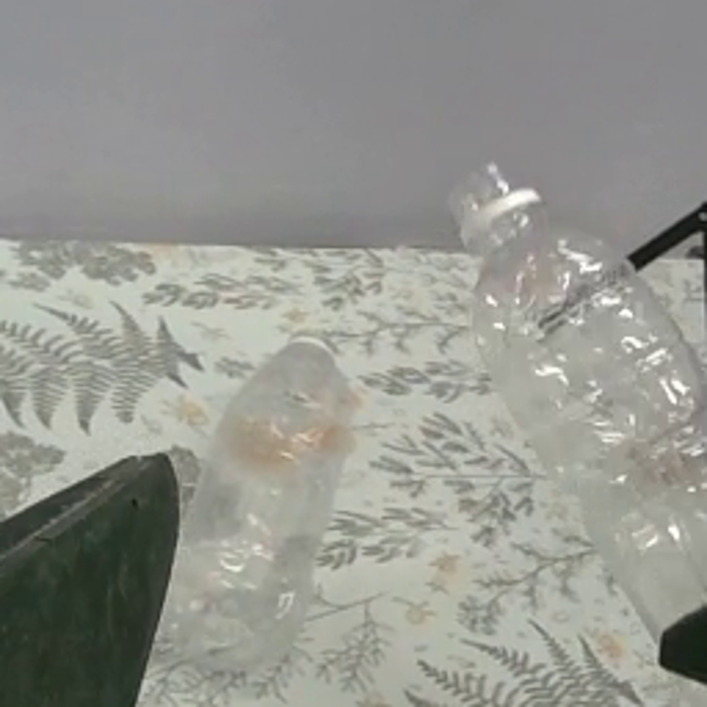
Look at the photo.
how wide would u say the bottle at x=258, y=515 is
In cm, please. 6.6 centimeters
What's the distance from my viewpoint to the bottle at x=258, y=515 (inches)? 21.4 inches
